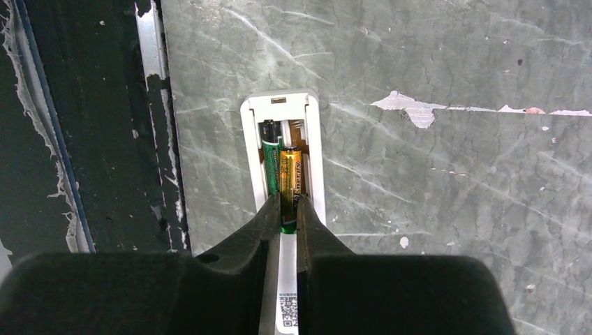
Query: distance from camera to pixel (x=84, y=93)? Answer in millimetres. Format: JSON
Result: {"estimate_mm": 153}
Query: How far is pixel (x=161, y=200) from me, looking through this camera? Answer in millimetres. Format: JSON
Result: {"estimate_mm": 178}
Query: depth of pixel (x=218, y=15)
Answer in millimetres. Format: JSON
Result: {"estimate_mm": 139}
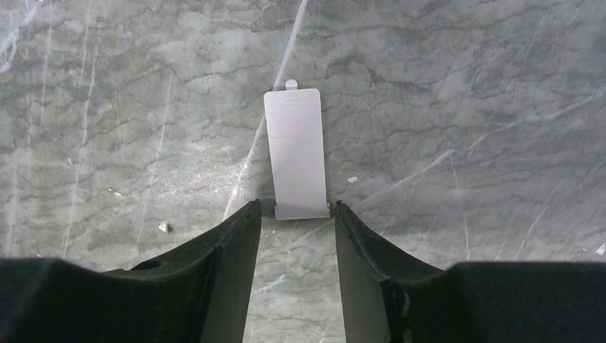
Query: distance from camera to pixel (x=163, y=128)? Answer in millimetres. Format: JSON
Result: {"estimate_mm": 140}
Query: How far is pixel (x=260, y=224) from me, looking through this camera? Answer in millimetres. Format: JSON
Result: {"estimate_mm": 143}
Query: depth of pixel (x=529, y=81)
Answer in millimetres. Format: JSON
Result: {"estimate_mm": 129}
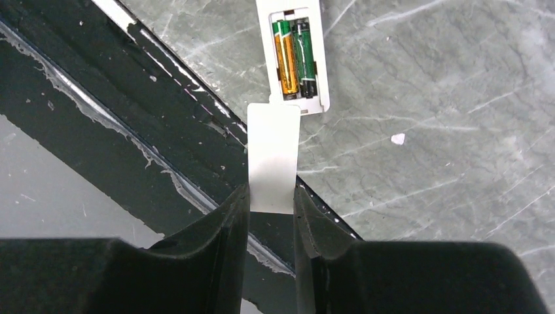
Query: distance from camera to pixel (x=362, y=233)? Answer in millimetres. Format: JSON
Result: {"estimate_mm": 232}
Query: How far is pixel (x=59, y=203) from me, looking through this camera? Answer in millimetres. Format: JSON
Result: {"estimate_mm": 223}
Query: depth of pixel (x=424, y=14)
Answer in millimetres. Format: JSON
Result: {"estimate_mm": 176}
